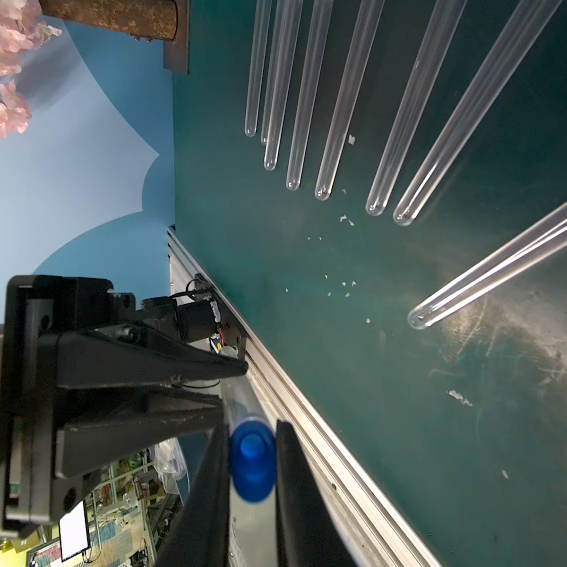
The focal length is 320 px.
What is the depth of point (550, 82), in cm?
15.1
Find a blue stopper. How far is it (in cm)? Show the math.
Pixel: (253, 471)
Edge pixels: (230, 462), (275, 460)
Apparent size = √((275 − 230)² + (462 − 460)²) = 45 px
True size ≈ 1.2 cm
Distance from the camera = focal length × true size / apparent size = 320 × 1.2 / 45 = 8.5 cm
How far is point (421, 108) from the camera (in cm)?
20.6
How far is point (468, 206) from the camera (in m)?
0.189
